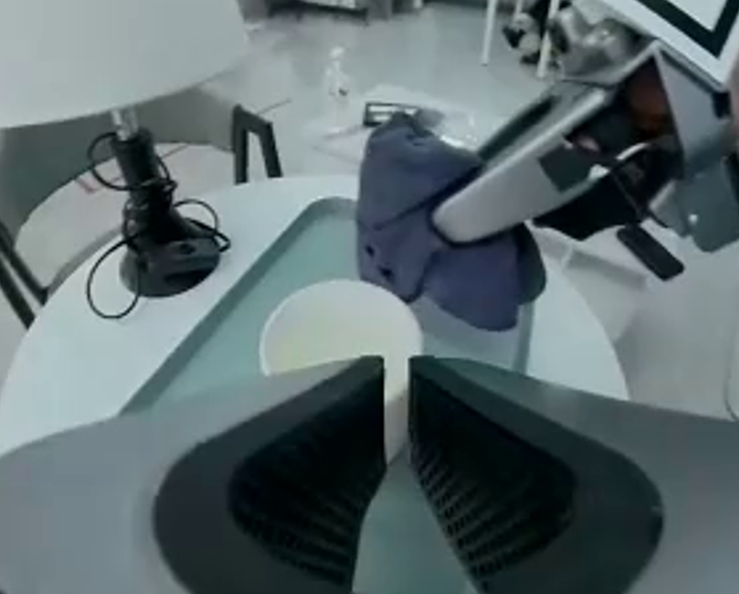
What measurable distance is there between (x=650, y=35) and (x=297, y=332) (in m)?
0.211

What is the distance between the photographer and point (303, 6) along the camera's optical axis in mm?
3911

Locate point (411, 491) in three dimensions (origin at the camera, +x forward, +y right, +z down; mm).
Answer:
(250, 24, 120)

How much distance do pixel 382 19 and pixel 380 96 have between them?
3.525 m

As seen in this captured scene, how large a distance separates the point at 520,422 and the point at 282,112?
7.938ft

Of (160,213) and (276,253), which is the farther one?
(276,253)

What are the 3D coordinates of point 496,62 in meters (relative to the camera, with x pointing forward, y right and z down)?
(2.920, 1.113, -1.968)

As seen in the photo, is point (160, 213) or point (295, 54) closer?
point (160, 213)

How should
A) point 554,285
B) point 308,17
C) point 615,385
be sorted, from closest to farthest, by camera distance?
point 615,385 → point 554,285 → point 308,17

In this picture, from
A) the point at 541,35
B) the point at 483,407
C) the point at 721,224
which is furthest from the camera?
the point at 541,35

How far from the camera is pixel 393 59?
111.75 inches

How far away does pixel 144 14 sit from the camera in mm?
152

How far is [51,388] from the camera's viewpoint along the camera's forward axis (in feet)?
0.894

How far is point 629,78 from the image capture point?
0.398 ft

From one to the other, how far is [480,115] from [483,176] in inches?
43.84

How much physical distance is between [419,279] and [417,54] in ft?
11.348

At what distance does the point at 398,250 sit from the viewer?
0.657ft

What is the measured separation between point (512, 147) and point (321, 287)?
0.128m

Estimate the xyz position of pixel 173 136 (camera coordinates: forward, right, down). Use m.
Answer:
(0.725, -0.406, -0.303)

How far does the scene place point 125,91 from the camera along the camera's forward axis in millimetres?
162

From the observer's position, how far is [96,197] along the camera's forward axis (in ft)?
2.155

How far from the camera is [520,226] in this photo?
197mm

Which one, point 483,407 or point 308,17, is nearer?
point 483,407
